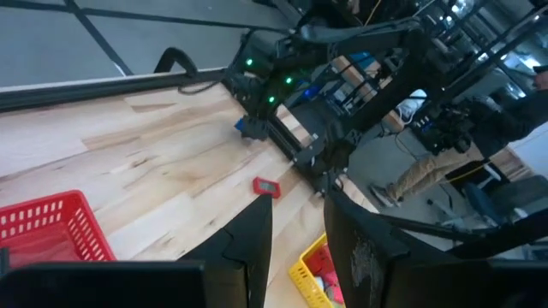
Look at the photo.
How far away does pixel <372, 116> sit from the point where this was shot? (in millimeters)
624 millimeters.
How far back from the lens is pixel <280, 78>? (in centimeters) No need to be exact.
55 centimeters.
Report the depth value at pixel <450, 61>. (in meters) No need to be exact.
0.52 meters.
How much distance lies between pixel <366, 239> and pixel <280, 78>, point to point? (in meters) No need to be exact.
0.51 meters.
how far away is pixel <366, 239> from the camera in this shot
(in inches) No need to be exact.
3 inches.
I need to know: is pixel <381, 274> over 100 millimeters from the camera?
No.
